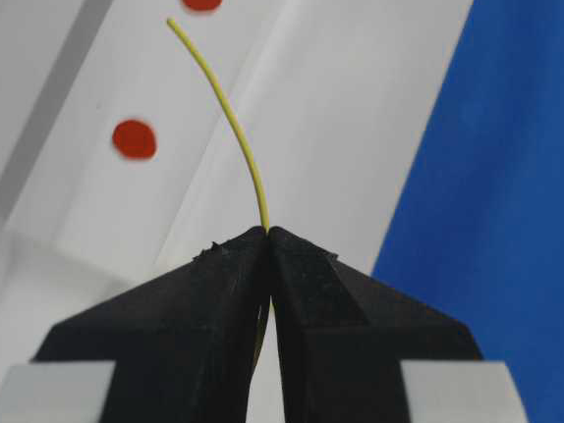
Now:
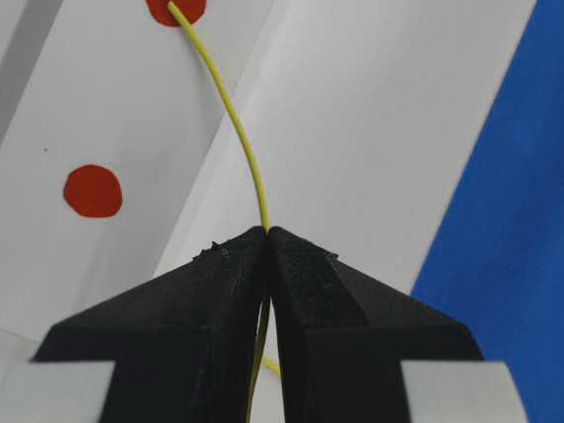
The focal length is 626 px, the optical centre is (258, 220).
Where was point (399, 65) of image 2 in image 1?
[368, 55]
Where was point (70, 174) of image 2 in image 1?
[116, 126]
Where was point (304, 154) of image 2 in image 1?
[296, 123]
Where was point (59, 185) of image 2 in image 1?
[108, 135]
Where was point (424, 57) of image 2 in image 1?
[387, 50]
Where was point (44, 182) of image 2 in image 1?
[97, 132]
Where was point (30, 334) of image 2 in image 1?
[82, 253]
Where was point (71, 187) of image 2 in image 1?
[117, 137]
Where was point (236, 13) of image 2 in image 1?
[243, 8]
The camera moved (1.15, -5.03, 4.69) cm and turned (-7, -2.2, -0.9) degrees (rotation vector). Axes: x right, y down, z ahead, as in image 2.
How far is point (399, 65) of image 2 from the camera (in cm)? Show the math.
Match in image 1: (368, 55)
Lens distortion: small
With the camera's turn undone = (368, 55) rotated by (7, 2.2, 0.9) degrees = (401, -30)
Disparity in y = -30 - 65 = -95 px
Pixels from centre = -30 - 220 = -250 px
Depth = (focal length × move down - pixels from centre × move ahead) / disparity = (626 × (-5.03) - (-250) × 4.69) / (-95) = (-3148.78 - (-1172.5)) / (-95) = -1976.28 / (-95) = 20.8 cm
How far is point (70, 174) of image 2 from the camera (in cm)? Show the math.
Match in image 1: (116, 126)
Lens distortion: small
With the camera's turn undone = (116, 126) rotated by (7, 2.2, 0.9) degrees = (140, 45)
Disparity in y = 45 - 174 = -129 px
Pixels from centre = 45 - 220 = -175 px
Depth = (focal length × move down - pixels from centre × move ahead) / disparity = (626 × (-5.03) - (-175) × 4.69) / (-129) = (-3148.78 - (-820.75)) / (-129) = -2328.03 / (-129) = 18.0 cm
